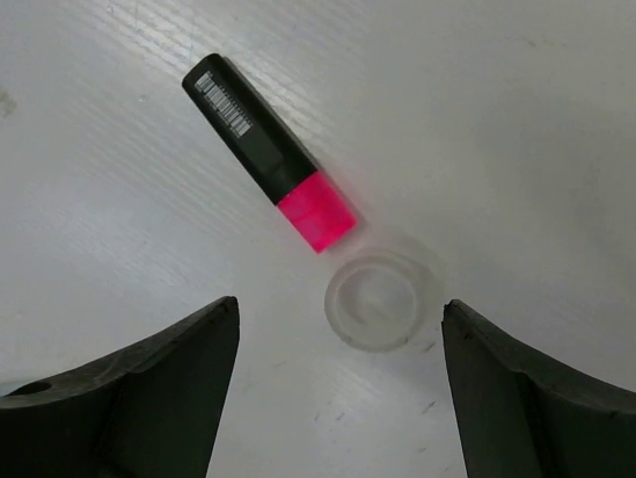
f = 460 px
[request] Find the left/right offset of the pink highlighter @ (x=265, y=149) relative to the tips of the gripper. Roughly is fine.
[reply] 4cm to the left, roughly.
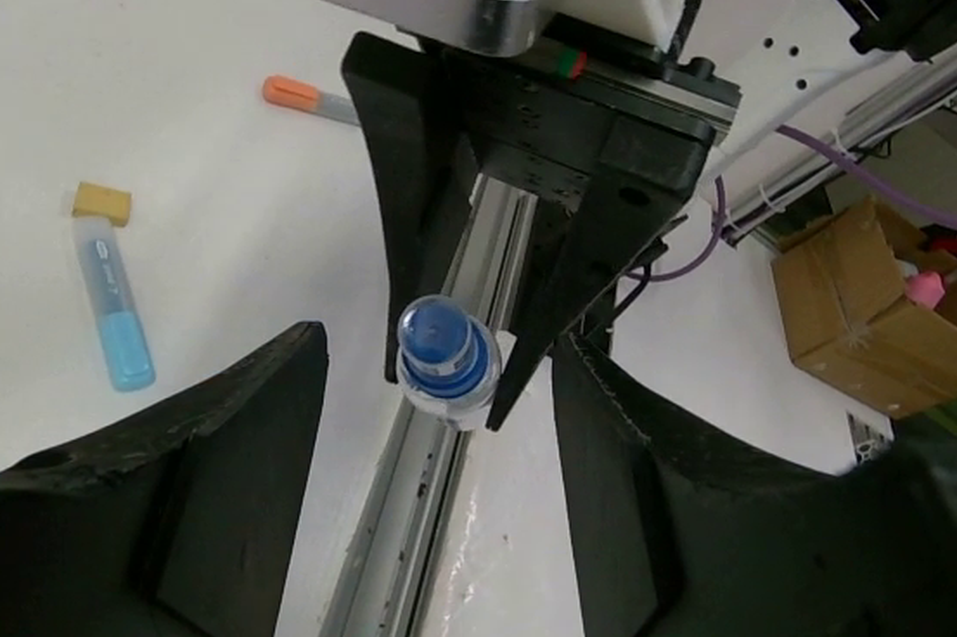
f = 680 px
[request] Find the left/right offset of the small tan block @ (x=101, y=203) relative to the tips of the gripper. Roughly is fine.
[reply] 23cm to the left, roughly.
